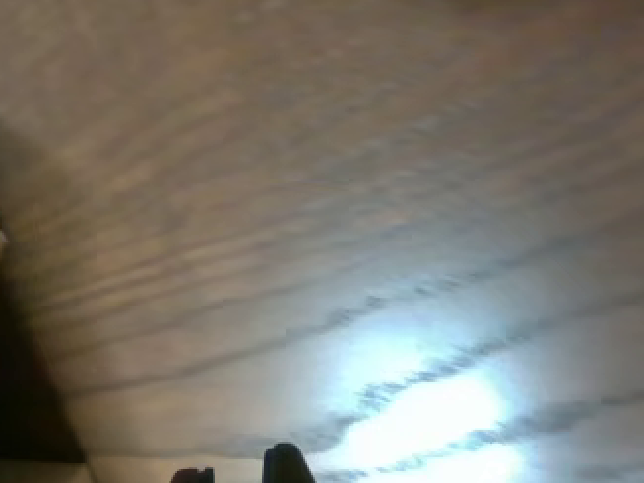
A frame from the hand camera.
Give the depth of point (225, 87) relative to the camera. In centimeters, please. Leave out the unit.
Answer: 17.4
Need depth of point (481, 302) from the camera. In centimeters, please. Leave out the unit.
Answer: 17.3
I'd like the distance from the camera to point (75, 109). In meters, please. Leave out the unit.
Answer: 0.189
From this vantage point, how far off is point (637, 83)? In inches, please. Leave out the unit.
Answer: 5.8
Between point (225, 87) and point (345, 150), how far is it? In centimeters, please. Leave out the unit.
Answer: 3.7
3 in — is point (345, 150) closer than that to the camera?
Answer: nope
